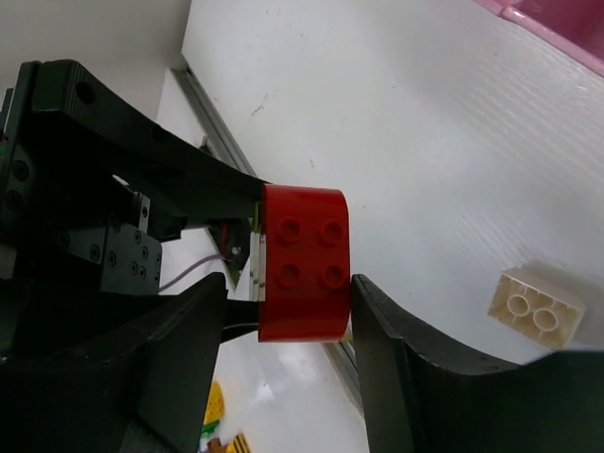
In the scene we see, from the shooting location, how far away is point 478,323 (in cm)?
28.0

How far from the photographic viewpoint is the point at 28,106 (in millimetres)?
128

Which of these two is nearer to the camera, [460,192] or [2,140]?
[2,140]

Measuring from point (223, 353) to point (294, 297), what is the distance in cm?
55.2

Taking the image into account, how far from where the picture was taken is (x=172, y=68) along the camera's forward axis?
2.283 feet

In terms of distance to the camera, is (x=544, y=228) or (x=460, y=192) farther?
(x=460, y=192)

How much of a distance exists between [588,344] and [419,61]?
0.721ft

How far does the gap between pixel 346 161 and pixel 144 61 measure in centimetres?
47.8

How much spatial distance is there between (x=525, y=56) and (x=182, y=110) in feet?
1.789

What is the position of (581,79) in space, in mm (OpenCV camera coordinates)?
(154, -81, 217)

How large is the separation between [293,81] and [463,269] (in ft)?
0.868

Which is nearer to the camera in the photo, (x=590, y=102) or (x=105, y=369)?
(x=105, y=369)

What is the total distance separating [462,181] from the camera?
279mm

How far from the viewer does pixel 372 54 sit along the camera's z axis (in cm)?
33.5

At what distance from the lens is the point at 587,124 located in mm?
217

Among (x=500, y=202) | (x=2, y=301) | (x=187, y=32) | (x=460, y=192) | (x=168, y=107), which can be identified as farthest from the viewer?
(x=168, y=107)

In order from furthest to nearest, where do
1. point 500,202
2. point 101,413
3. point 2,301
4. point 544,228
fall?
point 500,202, point 544,228, point 2,301, point 101,413

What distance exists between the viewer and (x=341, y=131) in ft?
1.227

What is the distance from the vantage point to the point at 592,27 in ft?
0.685

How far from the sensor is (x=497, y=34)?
251 mm

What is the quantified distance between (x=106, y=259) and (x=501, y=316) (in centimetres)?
22.4

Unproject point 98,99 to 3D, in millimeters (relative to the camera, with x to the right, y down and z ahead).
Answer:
(-72, -45, 139)

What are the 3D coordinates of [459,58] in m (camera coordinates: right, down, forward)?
(0.109, -0.116, 0.272)
